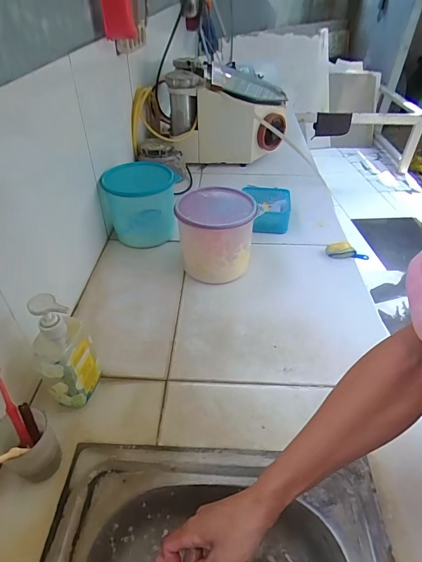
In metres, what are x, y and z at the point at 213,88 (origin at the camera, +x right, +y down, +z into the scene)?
(0.008, -0.574, 1.042)

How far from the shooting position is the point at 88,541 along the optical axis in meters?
0.425

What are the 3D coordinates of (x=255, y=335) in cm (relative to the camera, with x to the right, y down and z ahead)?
(8.3, 10.2, 65.3)

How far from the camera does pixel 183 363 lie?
1.979ft

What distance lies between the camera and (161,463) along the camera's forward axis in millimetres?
485

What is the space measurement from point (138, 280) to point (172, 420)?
0.330m

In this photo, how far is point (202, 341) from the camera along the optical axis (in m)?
0.639

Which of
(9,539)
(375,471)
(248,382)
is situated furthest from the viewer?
(248,382)

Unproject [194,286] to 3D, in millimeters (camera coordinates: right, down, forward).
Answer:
(-36, 11, 741)

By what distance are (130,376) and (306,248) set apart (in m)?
0.512

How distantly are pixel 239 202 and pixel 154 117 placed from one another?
31.77 inches

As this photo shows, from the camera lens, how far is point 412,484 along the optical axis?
46.3 centimetres

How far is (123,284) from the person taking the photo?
0.746 metres

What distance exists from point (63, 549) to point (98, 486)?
7.4cm

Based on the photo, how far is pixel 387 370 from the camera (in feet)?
1.245

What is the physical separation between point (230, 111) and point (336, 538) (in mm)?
1046

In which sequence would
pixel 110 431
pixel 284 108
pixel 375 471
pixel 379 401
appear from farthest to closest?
1. pixel 284 108
2. pixel 110 431
3. pixel 375 471
4. pixel 379 401

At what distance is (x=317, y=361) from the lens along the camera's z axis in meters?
0.604

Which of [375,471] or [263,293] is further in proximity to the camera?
[263,293]

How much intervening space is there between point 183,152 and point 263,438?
0.899m

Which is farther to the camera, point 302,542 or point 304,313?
point 304,313

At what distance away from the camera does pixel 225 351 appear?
0.627 m

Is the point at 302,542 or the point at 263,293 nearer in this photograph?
the point at 302,542
